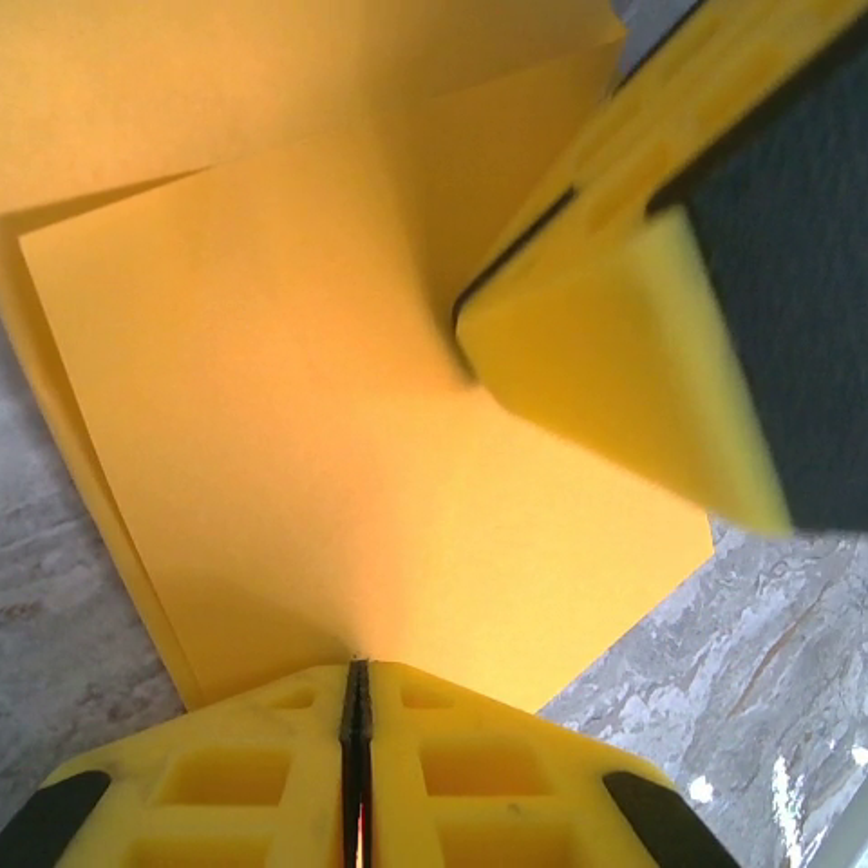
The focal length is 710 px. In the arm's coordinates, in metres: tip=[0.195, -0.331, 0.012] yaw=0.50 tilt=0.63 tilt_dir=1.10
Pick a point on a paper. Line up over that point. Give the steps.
Paper: at (310, 496)
Going straight down, the gripper lands at: (348, 696)
Offset right in the image ≈ -0.007 m
Offset up in the image ≈ 0.028 m
Image right, in the arm's axes = (cos(yaw), sin(yaw)) = (cos(0.50), sin(0.50)) = (0.878, 0.479)
Image up, in the arm's axes = (-sin(yaw), cos(yaw)) = (-0.479, 0.878)
Move = offset right × image right + offset up × image up = -0.007 × (0.878, 0.479) + 0.028 × (-0.479, 0.878) = (-0.020, 0.021) m
Target = tip + move = (0.195, -0.331) + (-0.020, 0.021) = (0.175, -0.310) m
Distance to move = √((-0.020)² + 0.021²) = 0.029 m
Lined up to begin with (within 0.02 m)? 0.029 ≥ 0.02, so no
